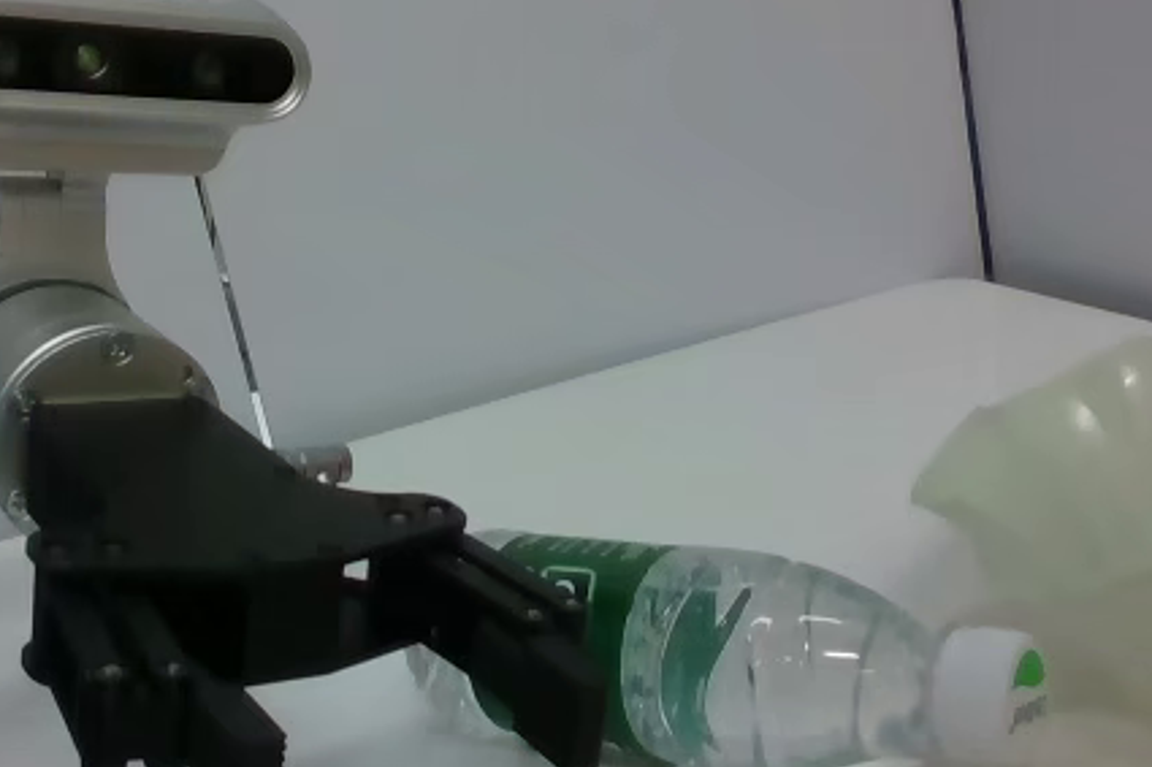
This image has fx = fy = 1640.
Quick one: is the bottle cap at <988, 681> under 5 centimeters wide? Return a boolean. True
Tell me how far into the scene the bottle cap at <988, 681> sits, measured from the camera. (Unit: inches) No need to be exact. Roughly 15 inches.
